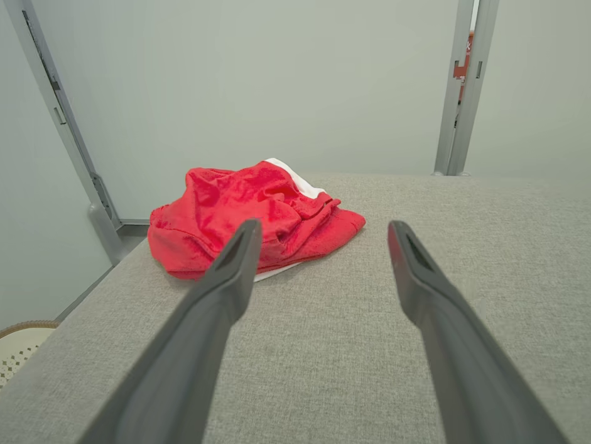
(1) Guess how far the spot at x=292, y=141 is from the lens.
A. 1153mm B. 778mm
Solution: B
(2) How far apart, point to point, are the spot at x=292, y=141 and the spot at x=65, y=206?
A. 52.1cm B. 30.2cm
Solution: A
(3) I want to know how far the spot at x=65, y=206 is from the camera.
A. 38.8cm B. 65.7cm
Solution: B
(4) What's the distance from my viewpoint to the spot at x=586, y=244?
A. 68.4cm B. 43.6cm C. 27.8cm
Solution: C
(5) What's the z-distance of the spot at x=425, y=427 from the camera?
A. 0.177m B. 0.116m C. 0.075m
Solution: A
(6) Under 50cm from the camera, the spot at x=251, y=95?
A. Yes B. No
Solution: B
